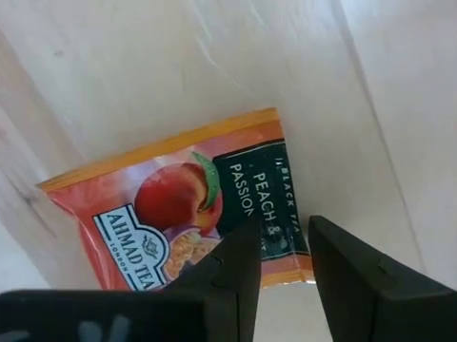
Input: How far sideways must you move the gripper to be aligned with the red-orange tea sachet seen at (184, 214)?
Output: Left: 0.034 m.
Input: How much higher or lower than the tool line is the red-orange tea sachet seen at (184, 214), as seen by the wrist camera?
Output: Up: 0.007 m.
